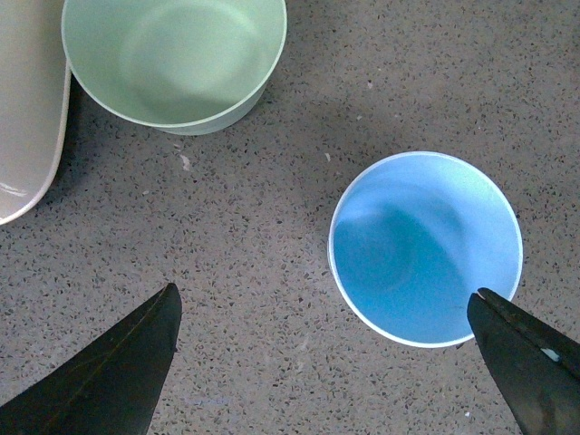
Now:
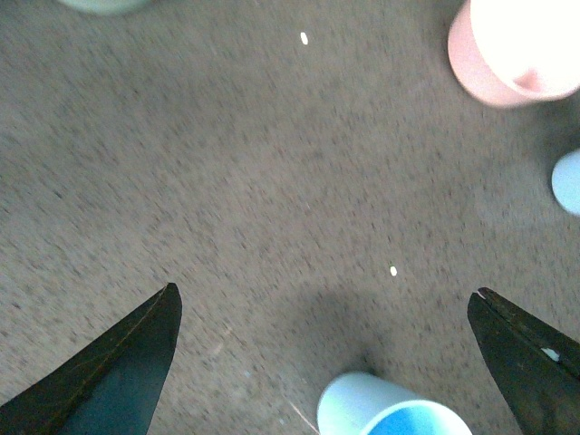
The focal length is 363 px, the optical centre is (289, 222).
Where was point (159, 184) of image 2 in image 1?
[281, 328]
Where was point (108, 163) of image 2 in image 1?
[224, 309]
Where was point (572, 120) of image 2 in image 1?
out of view
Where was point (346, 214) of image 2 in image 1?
hidden
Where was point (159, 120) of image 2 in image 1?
[275, 251]
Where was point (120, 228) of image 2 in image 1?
[244, 385]
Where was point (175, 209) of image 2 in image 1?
[302, 357]
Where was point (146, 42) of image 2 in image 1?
[252, 158]
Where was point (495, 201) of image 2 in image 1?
out of view
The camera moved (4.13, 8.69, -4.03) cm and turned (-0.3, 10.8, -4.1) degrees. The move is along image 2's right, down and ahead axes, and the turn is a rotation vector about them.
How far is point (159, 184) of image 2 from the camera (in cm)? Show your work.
In image 1: (281, 328)
Lens distortion: small
With the camera's turn undone = (281, 328) rotated by (0.3, -10.8, 4.1) degrees = (204, 325)
Shift in y = 325 − 184 = 141 px
Pixels from centre = 325 − 222 = 103 px
Depth = (focal length × move down − pixels from centre × move ahead) ÷ shift = (363 × 8.69 − 103 × (-4.03)) ÷ 141 = (3154.47 − (-415.09)) ÷ 141 = 3569.56 ÷ 141 = 25.3 cm
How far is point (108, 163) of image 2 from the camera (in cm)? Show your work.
In image 1: (224, 309)
Lens distortion: small
With the camera's turn undone = (224, 309) rotated by (0.3, -10.8, 4.1) degrees = (144, 304)
Shift in y = 304 − 163 = 141 px
Pixels from centre = 304 − 222 = 82 px
Depth = (focal length × move down − pixels from centre × move ahead) ÷ shift = (363 × 8.69 − 82 × (-4.03)) ÷ 141 = (3154.47 − (-330.46)) ÷ 141 = 3484.93 ÷ 141 = 24.7 cm
